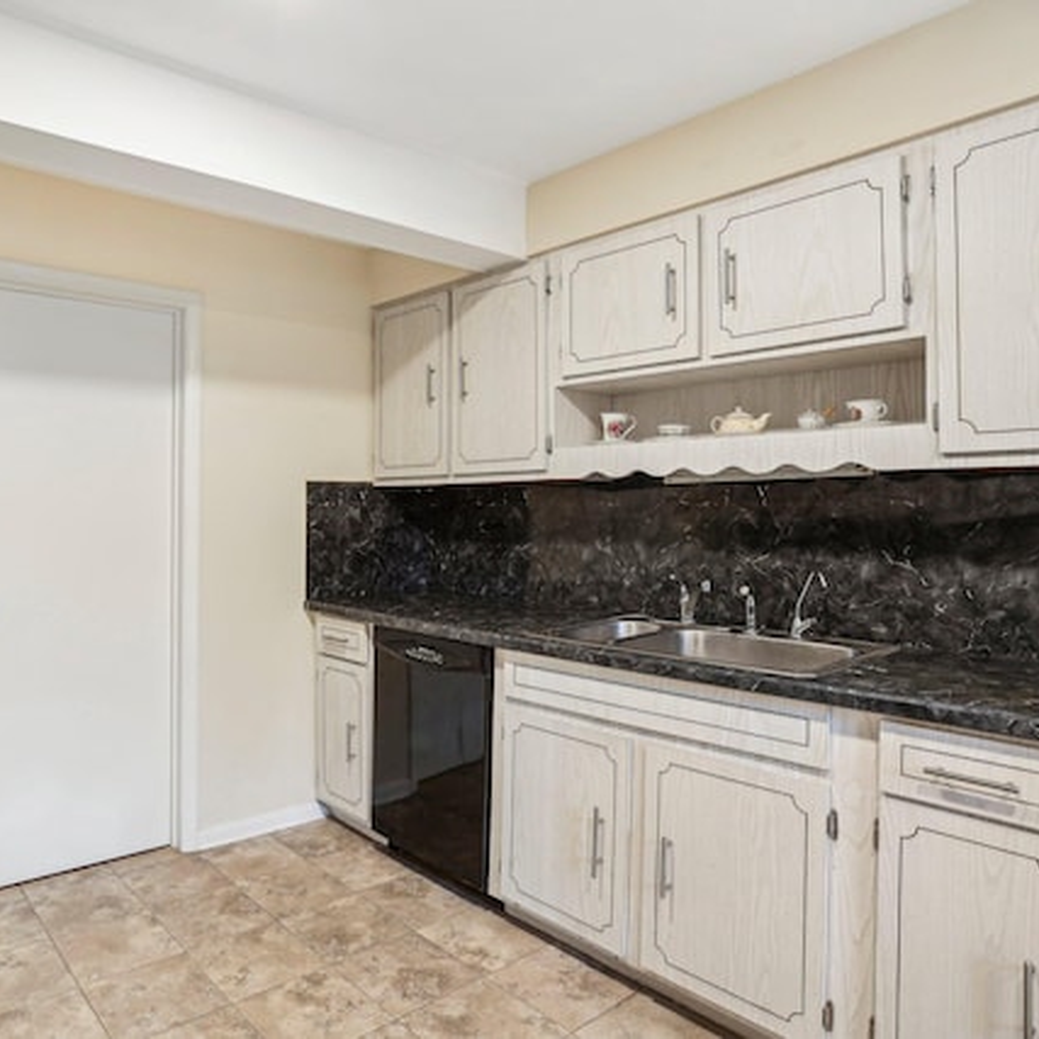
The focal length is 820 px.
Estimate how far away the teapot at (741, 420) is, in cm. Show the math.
Opposite edges: (710, 420), (770, 420)
True size ≈ 17.0 cm
Size in pixels = 770 - 710 = 60 px
Distance from the camera = focal length * true size / size in pixels = 820 * 17.0 / 60 = 232.3 cm
